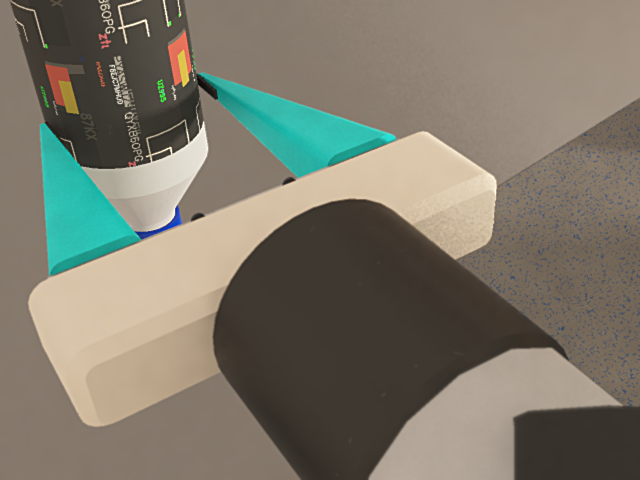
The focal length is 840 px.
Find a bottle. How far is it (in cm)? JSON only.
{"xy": [120, 98], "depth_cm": 32.9}
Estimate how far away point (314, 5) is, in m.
1.861
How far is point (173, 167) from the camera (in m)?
0.358
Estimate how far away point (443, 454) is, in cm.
17.4
